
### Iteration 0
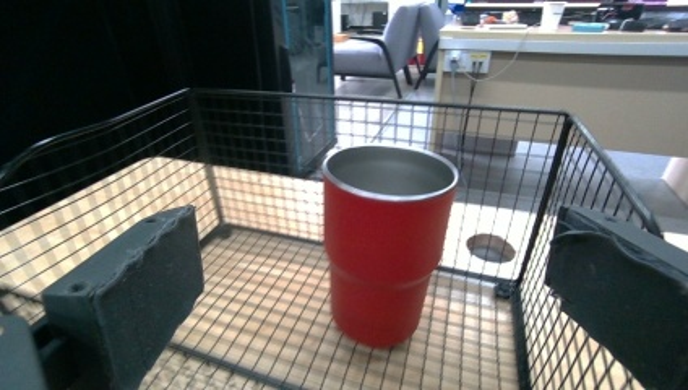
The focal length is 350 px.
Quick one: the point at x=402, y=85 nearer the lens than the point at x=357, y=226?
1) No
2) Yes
1
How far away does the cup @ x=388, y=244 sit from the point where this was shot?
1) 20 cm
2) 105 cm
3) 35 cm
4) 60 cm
1
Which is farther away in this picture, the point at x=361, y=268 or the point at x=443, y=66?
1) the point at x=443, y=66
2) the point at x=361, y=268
1

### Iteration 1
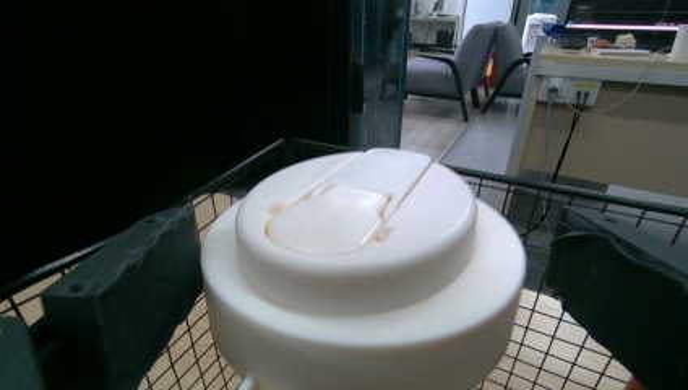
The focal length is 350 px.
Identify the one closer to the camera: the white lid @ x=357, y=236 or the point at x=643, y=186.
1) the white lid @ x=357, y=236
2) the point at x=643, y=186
1
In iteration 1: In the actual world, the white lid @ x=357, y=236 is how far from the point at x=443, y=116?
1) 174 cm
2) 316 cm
2

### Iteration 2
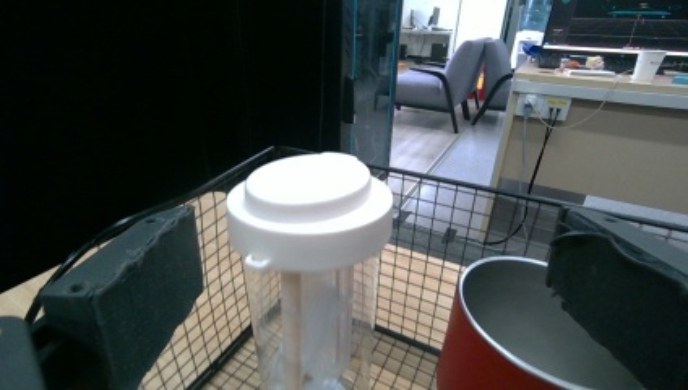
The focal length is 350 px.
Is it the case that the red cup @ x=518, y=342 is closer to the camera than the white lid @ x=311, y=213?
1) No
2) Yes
1
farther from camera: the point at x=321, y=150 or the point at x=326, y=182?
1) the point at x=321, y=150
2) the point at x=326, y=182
1
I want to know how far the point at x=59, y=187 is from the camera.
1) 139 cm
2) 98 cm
2
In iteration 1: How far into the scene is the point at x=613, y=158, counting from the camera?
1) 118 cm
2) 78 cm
1
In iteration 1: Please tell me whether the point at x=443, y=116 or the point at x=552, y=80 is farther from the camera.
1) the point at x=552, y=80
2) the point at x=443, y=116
2
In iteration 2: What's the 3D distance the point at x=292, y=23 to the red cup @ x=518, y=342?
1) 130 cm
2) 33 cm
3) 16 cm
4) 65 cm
1
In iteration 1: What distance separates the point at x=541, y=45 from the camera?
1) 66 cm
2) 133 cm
2
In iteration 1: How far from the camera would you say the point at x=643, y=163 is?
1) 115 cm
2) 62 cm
1
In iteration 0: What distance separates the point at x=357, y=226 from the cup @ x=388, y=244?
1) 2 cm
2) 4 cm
1
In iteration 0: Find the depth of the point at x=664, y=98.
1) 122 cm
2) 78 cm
1
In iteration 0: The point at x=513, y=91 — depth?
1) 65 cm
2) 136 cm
2
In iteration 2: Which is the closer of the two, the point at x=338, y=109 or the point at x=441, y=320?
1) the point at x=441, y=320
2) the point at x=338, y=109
1
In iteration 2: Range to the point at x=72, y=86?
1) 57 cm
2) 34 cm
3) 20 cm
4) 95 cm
4
